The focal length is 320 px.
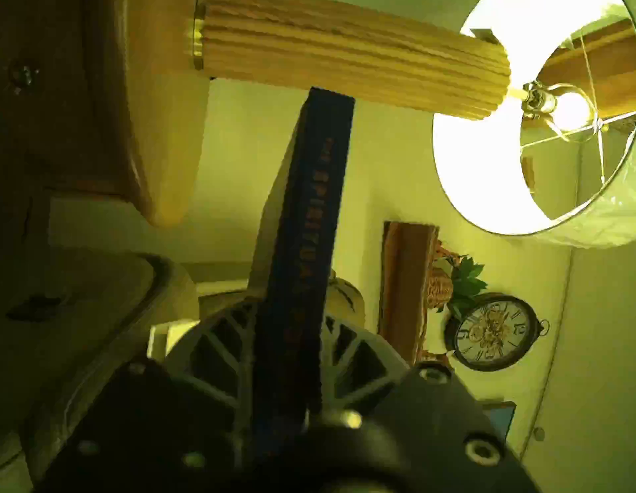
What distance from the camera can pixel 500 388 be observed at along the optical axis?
5.378 ft

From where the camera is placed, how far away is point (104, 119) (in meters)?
0.19

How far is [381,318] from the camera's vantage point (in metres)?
1.40

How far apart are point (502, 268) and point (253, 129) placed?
1303 millimetres

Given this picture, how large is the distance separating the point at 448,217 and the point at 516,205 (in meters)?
0.81

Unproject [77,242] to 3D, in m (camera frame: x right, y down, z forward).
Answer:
(-0.867, -0.005, 1.043)

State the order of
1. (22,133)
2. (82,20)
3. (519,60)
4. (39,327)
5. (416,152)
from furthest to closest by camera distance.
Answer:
(416,152) → (519,60) → (39,327) → (22,133) → (82,20)

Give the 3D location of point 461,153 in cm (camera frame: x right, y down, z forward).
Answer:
(31.6, -19.8, 69.1)

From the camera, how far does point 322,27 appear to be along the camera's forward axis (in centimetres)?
34.6

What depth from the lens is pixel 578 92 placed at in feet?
1.62

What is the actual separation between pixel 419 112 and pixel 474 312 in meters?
0.92

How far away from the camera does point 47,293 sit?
382 mm

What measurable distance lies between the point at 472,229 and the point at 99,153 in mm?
1520

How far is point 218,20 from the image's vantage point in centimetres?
32.2

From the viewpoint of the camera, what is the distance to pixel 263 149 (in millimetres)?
1183

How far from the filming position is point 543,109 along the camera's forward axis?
1.636 feet

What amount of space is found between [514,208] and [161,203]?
0.63 m

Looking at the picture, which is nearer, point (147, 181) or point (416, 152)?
point (147, 181)

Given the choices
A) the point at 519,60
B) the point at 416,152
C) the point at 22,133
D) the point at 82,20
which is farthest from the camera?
the point at 416,152

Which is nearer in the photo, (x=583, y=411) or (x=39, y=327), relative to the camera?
(x=39, y=327)

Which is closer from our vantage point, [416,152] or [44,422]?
[44,422]

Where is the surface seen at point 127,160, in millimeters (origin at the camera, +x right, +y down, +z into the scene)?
(-135, -60, 208)

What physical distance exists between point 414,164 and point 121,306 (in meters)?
1.25
